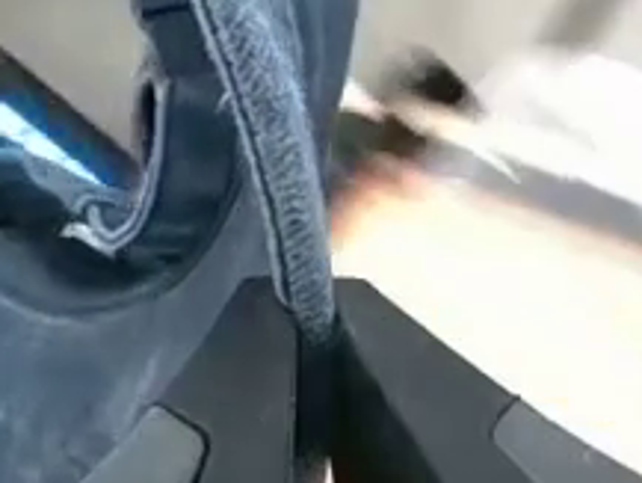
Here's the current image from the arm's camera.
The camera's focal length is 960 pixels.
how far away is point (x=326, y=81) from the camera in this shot ~12.1 cm
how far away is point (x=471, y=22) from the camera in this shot ~197.6 cm
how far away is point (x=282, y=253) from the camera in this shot ~9.9 cm
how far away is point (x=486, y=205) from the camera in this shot ~57.9 cm
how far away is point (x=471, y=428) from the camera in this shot ~7.3 cm
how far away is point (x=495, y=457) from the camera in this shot ~6.9 cm
